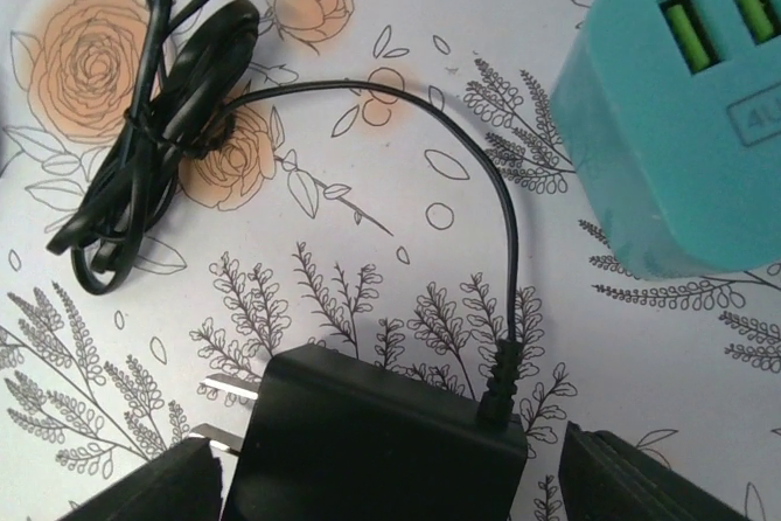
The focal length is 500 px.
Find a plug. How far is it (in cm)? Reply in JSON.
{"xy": [376, 473], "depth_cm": 8.9}
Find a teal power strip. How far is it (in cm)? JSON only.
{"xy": [717, 99], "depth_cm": 7.3}
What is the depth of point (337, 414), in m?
0.090
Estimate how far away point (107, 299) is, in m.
0.124
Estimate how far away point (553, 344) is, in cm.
10.6
